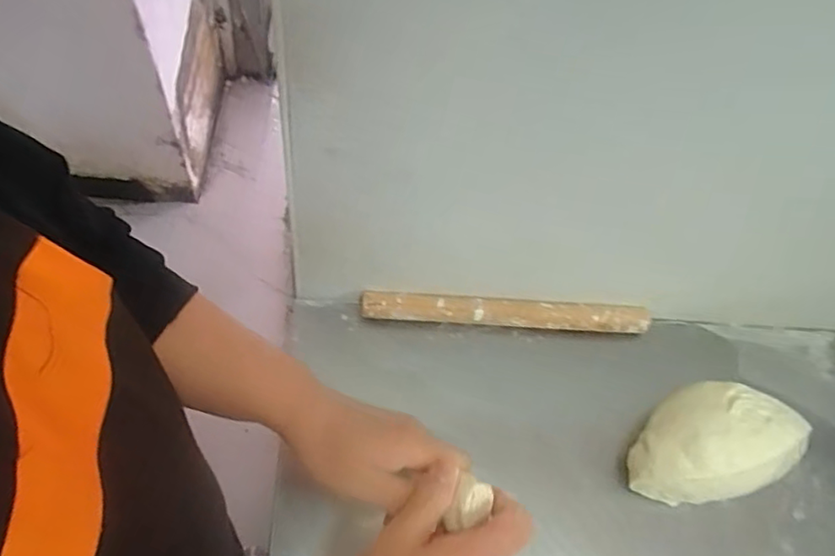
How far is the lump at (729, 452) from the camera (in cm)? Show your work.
Edge pixels: (627, 450), (811, 431)
Real size: about 15.5 cm
Size in pixels = sqrt((811 - 627)^2 + (450 - 431)^2) = 185 px
Focal length: about 620 px
Depth = focal length * real size / size in pixels = 620 * 15.5 / 185 = 51.9 cm
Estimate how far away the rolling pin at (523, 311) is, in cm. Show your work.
Edge pixels: (359, 305), (650, 322)
Real size: about 27.6 cm
Size in pixels = sqrt((650 - 359)^2 + (322 - 305)^2) = 291 px
Depth = focal length * real size / size in pixels = 620 * 27.6 / 291 = 58.8 cm
